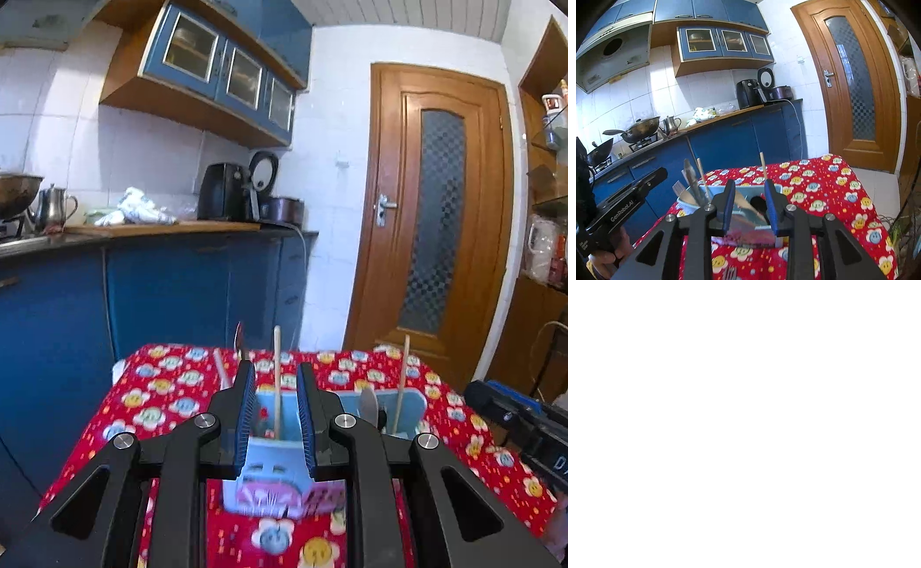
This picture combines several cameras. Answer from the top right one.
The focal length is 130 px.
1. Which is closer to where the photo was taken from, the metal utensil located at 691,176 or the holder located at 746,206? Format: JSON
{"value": "holder"}
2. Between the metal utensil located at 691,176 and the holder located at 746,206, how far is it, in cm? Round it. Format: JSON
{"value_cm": 13}
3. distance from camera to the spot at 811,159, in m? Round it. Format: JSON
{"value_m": 0.45}
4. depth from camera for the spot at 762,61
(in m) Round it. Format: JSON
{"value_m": 1.29}
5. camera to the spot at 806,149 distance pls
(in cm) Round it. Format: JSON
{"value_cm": 153}
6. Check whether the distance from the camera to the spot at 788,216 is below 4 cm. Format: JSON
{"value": false}
